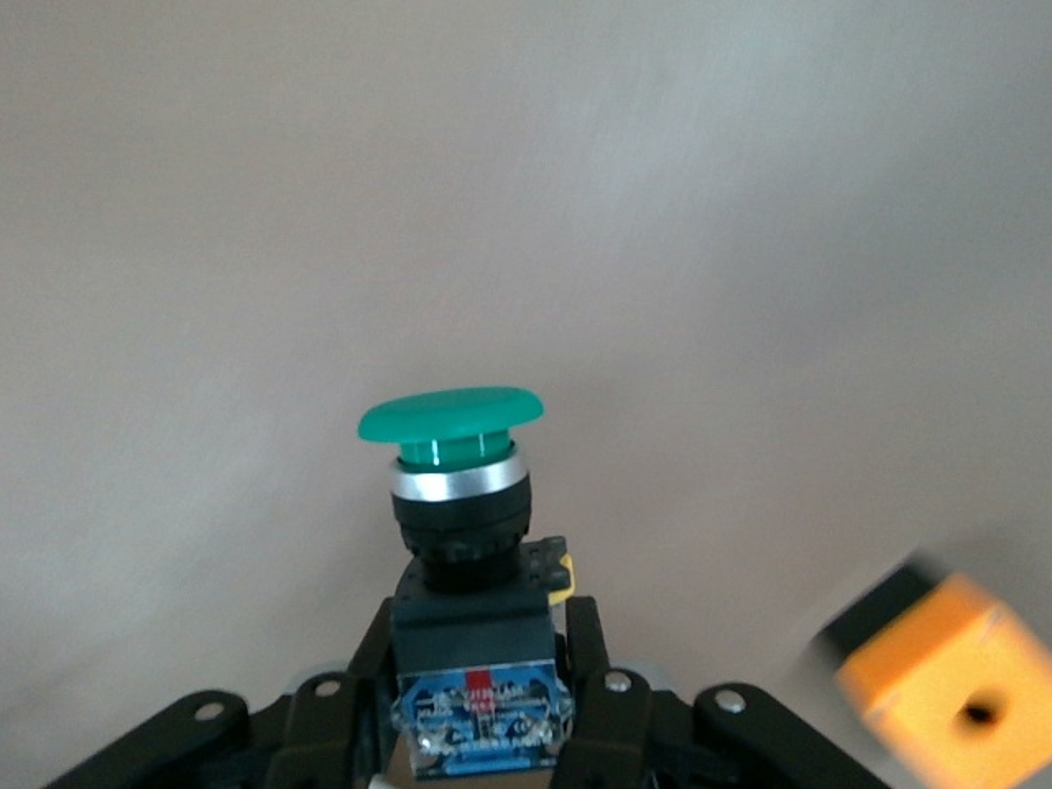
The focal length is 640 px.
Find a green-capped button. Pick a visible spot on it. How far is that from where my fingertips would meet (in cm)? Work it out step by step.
Where the fingertips would meet: at (488, 628), depth ~ 16.4 cm
Green-capped button: at (451, 428), depth ~ 14.1 cm
Forward = object depth - fingertip depth = 14.1 - 16.4 = -2.3 cm
Right of the fingertips ~ -0.7 cm
Down from the fingertips ~ -5.3 cm
Distance = sqrt(forward**2 + right**2 + down**2) = sqrt((-2.3)**2 + (-0.7)**2 + (-5.3)**2) = 5.8 cm
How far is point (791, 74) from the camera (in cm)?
30.8
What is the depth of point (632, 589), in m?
0.362
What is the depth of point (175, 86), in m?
0.321
